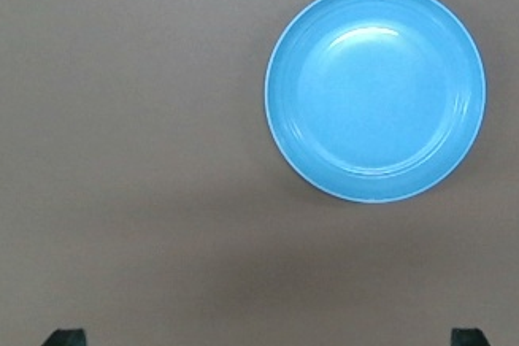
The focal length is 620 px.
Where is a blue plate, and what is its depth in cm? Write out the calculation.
Pixel: (378, 92)
Edge pixels: (264, 92), (486, 92)
Apparent span = 486 - 264 = 222 px
True span ~ 19.9 cm
Distance = focal length * true span / apparent span = 620 * 19.9 / 222 = 55.6 cm
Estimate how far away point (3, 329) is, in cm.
59.2
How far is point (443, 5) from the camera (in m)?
0.566
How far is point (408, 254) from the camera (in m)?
0.590
